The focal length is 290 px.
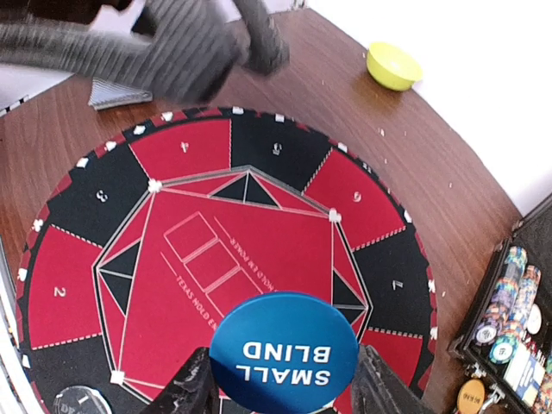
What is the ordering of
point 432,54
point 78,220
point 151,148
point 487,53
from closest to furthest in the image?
point 78,220
point 151,148
point 487,53
point 432,54

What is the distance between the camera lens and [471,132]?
1.512ft

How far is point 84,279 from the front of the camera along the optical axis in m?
0.244

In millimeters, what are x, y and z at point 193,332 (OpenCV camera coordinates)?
(-81, 120, 249)

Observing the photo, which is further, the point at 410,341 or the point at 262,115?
the point at 262,115

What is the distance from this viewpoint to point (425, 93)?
0.499 meters

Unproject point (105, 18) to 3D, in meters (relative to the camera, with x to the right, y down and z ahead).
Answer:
(-0.287, -0.305, 0.354)

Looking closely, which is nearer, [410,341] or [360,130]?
[410,341]

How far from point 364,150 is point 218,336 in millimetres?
362

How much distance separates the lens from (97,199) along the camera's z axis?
0.931ft

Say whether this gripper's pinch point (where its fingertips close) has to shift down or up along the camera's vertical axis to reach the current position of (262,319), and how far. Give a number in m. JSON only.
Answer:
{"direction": "up", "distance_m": 0.020}

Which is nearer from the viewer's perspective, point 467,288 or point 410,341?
point 410,341

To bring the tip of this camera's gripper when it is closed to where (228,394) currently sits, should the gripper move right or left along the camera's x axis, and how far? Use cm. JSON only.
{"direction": "left", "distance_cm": 1.9}

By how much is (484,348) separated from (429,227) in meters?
0.184

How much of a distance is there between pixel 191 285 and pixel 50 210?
0.630ft

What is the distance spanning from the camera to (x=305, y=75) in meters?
0.447

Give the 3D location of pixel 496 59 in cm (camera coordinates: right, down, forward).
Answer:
(36.4, -24.3, 35.7)

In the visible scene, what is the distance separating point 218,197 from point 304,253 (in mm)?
110

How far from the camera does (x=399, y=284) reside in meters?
0.313

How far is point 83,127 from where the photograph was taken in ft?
1.058

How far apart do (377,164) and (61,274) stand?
0.413 m

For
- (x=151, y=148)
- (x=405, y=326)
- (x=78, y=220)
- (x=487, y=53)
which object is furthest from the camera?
(x=487, y=53)

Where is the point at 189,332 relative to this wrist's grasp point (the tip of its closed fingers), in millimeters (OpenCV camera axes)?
(-87, 65, 156)

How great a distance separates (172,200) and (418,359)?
32.9 cm

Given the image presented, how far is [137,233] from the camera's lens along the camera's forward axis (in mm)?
279

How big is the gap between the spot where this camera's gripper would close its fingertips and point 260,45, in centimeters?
12.0

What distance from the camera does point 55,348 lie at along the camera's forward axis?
205mm
